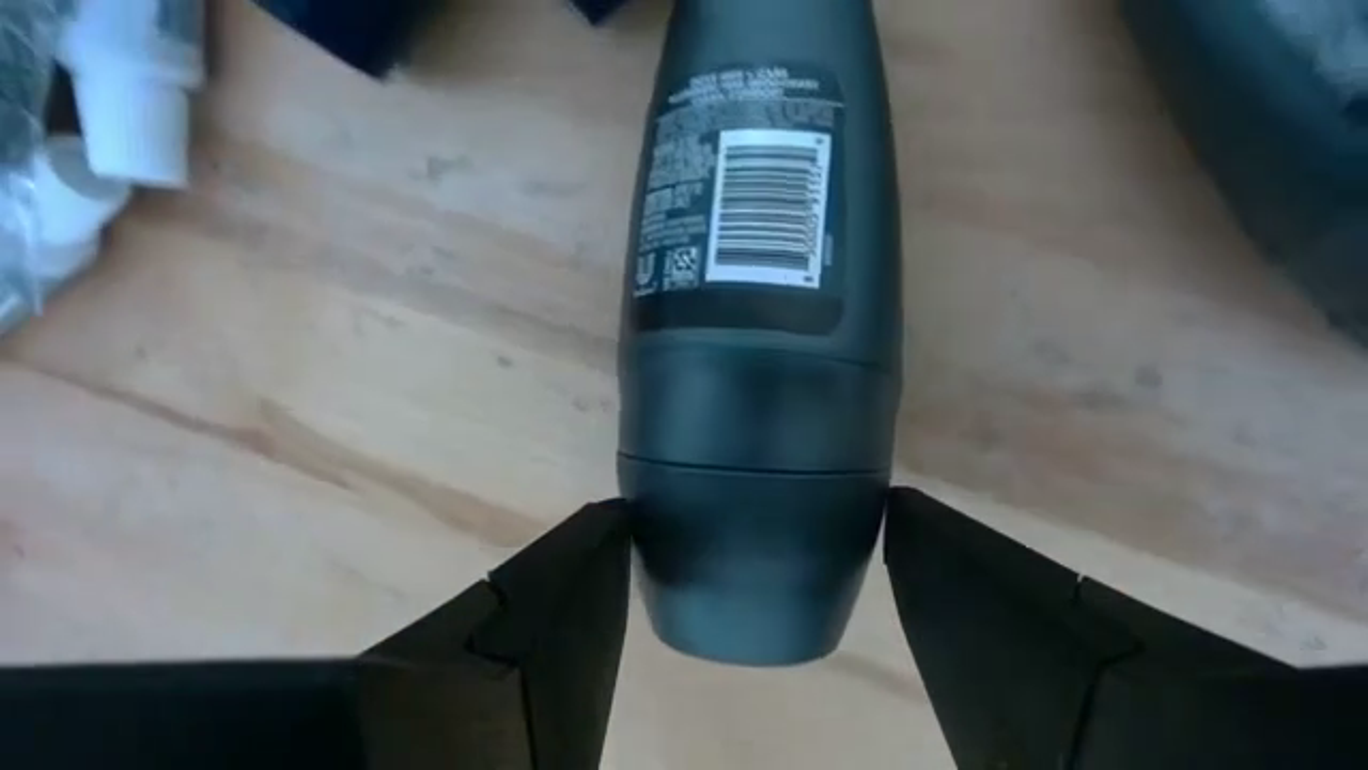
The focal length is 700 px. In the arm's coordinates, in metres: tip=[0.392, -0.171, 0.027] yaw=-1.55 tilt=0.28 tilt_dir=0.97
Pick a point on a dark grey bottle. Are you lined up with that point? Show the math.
Dark grey bottle: pixel (762, 302)
Going straight down, the gripper lands at: (753, 512)
Error right in the picture ≈ 0.002 m
Error up in the picture ≈ 0.033 m
Picture right, in the arm's axes = (cos(yaw), sin(yaw)) = (cos(-1.55), sin(-1.55)) = (0.021, -1.000)
Picture up, in the arm's axes = (-sin(yaw), cos(yaw)) = (1.000, 0.021)
Move = error right × picture right + error up × picture up = 0.002 × (0.021, -1.000) + 0.033 × (1.000, 0.021) = (0.033, -0.001) m
New position = tip + move = (0.392, -0.171) + (0.033, -0.001) = (0.425, -0.172) m
Distance to move = √(0.033² + (-0.001)²) = 0.033 m
Lined up (within 0.02 m)? 0.033 ≥ 0.02, so no
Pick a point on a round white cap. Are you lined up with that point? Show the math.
Round white cap: pixel (135, 110)
Going straight down, the gripper lands at: (753, 512)
Error right in the picture ≈ -0.123 m
Error up in the picture ≈ 0.069 m
Picture right, in the arm's axes = (cos(yaw), sin(yaw)) = (cos(-1.55), sin(-1.55)) = (0.021, -1.000)
Picture up, in the arm's axes = (-sin(yaw), cos(yaw)) = (1.000, 0.021)
Move = error right × picture right + error up × picture up = -0.123 × (0.021, -1.000) + 0.069 × (1.000, 0.021) = (0.066, 0.124) m
New position = tip + move = (0.392, -0.171) + (0.066, 0.124) = (0.458, -0.047) m
Distance to move = √(0.066² + 0.124²) = 0.140 m
Lined up (within 0.02 m)? 0.140 ≥ 0.02, so no
